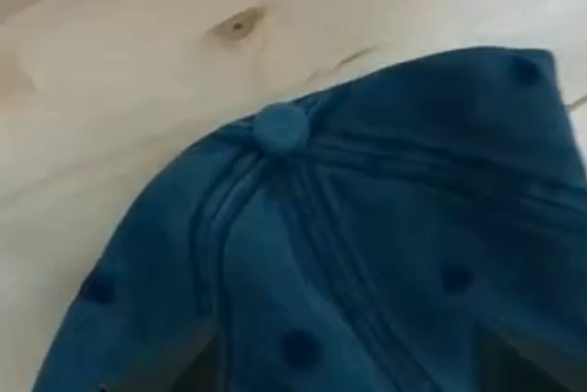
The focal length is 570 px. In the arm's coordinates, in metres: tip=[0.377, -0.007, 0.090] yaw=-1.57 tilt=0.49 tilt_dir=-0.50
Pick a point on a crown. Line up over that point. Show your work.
Crown: at (332, 325)
Going straight down, the gripper lands at: (287, 323)
Offset right in the picture ≈ 0.013 m
Offset up in the picture ≈ -0.001 m
Picture right, in the arm's axes = (cos(yaw), sin(yaw)) = (cos(-1.57), sin(-1.57)) = (0.001, -1.000)
Picture up, in the arm's axes = (-sin(yaw), cos(yaw)) = (1.000, 0.001)
Move = offset right · picture right + offset up · picture up = 0.013 · (0.001, -1.000) + (-0.001) · (1.000, 0.001) = (-0.001, -0.013) m
New position = tip + move = (0.377, -0.007) + (-0.001, -0.013) = (0.376, -0.020) m
Distance to move = √((-0.001)² + (-0.013)²) = 0.013 m
Already lined up (within 0.02 m)? 0.013 < 0.02, so yes
